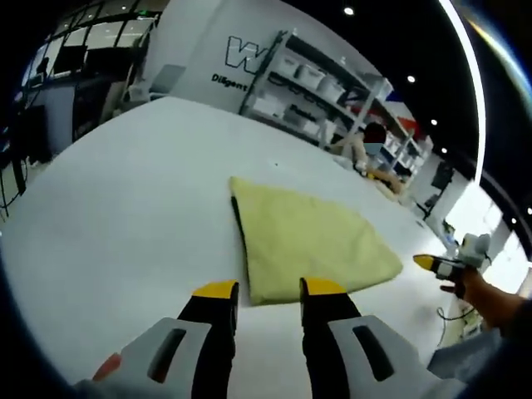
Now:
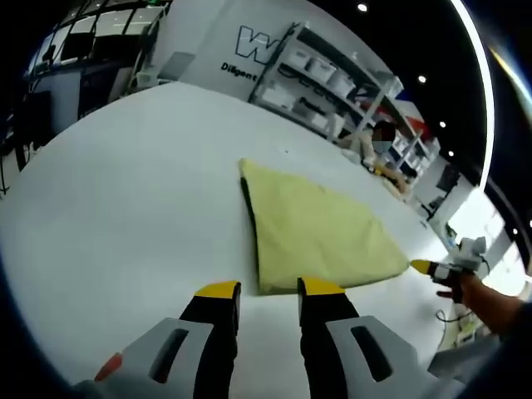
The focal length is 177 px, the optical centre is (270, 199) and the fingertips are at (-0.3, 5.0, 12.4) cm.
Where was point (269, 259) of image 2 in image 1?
[260, 273]
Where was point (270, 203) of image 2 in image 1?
[260, 219]
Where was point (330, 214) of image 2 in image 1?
[320, 224]
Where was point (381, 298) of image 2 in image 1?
[377, 301]
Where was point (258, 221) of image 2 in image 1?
[248, 238]
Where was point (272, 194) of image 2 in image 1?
[262, 211]
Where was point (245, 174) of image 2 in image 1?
[235, 193]
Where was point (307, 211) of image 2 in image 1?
[297, 224]
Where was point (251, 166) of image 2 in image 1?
[241, 184]
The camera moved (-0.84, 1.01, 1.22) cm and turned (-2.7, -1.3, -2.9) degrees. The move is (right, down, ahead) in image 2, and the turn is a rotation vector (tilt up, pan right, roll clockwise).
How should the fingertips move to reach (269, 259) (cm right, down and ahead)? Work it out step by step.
In image 1: (260, 273)
Lens distortion: small
With the camera's turn undone = (260, 273) rotated by (2.7, 1.3, 2.9) degrees = (261, 263)
Shift in x = 261 − 269 = -8 px, too small to triangulate
Depth ≈ 16.1 cm
Right of the camera ≈ 0.0 cm
Down from the camera ≈ 5.7 cm
From the fingertips = (right, down, depth) − fingertips = (0.0, 5.7, 16.1) − (-0.3, 5.0, 12.4) = (0.3, 0.7, 3.7) cm
Would closing now pinch that exact spot? no
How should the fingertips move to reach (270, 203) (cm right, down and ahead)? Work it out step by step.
In image 1: (260, 219)
Lens distortion: small
With the camera's turn undone = (260, 219) rotated by (2.7, 1.3, 2.9) degrees = (263, 210)
Shift in x = 263 − 270 = -7 px, too small to triangulate
Depth ≈ 22.7 cm
Right of the camera = (x − centre x) × depth / focal length = (270 − 270) × 22.7 / 177 = 0.0 cm
Down from the camera = (y − centre y) × depth / focal length = (203 − 199) × 22.7 / 177 = 0.5 cm
From the fingertips = (right, down, depth) − fingertips = (0.0, 0.5, 22.7) − (-0.3, 5.0, 12.4) = (0.3, -4.5, 10.3) cm
Would closing now pinch that exact spot? no
